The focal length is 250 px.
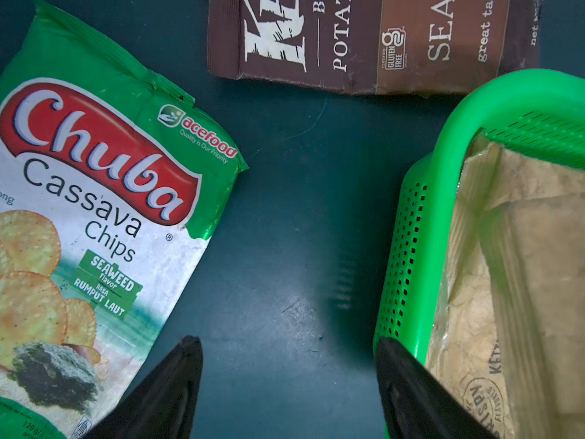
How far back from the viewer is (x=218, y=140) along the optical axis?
0.17 meters

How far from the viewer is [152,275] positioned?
0.614ft

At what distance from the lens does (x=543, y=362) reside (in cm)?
12.3

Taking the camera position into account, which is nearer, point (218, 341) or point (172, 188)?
point (172, 188)

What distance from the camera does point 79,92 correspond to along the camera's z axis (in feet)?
0.53

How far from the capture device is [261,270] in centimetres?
21.9

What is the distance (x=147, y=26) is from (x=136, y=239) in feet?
0.52

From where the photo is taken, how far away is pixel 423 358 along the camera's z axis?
139 mm

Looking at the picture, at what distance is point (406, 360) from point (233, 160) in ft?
0.48

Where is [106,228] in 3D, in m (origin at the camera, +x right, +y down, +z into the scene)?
(-0.140, 0.006, 0.183)

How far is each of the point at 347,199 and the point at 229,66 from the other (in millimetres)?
141

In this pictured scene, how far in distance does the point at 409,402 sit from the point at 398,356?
0.01 meters

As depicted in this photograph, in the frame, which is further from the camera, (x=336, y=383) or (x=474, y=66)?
(x=336, y=383)

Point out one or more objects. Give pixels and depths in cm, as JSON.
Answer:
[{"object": "Chuba bag", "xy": [75, 228], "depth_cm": 18.1}]

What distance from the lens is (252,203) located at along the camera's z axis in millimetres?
213

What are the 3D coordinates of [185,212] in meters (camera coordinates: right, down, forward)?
(-0.080, -0.005, 0.182)

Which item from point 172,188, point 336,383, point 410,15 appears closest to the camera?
point 172,188

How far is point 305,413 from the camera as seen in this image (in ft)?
0.77
